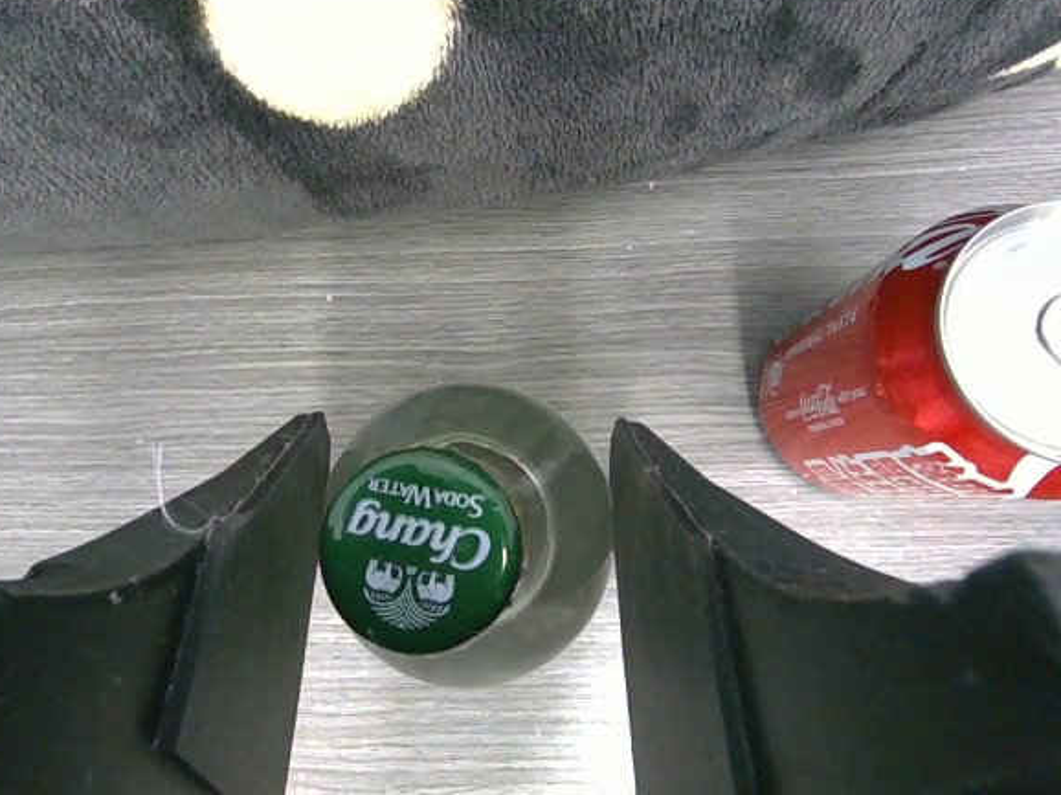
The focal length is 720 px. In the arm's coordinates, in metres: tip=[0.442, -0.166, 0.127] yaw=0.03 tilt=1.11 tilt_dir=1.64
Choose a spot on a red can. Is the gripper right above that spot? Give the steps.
Red can: at (916, 386)
Going straight down, the gripper lands at: (492, 475)
Offset right in the image ≈ 0.095 m
Offset up in the image ≈ 0.011 m
Image right, in the arm's axes = (cos(yaw), sin(yaw)) = (cos(0.03), sin(0.03)) = (1.000, 0.030)
Image up, in the arm's axes = (-sin(yaw), cos(yaw)) = (-0.030, 1.000)
Move = offset right × image right + offset up × image up = 0.095 × (1.000, 0.030) + 0.011 × (-0.030, 1.000) = (0.095, 0.014) m
Goal = tip + move = (0.442, -0.166) + (0.095, 0.014) = (0.537, -0.152) m
Length of the move = √(0.095² + 0.014²) = 0.096 m
Lined up (within 0.02 m)? 0.096 ≥ 0.02, so no
